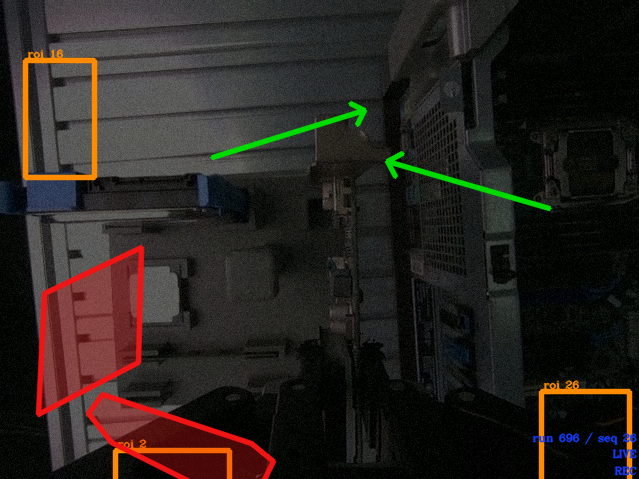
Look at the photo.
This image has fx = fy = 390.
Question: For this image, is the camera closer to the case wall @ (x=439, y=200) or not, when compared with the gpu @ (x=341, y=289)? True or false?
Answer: false

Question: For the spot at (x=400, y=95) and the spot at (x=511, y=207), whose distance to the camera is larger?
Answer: the spot at (x=400, y=95)

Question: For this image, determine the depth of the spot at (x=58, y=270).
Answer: around 365mm

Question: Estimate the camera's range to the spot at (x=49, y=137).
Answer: around 362mm

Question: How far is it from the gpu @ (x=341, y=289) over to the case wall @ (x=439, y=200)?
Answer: around 145mm

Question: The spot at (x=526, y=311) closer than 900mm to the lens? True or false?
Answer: true

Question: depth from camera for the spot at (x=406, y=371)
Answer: around 356mm

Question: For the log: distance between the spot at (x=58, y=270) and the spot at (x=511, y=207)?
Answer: around 383mm

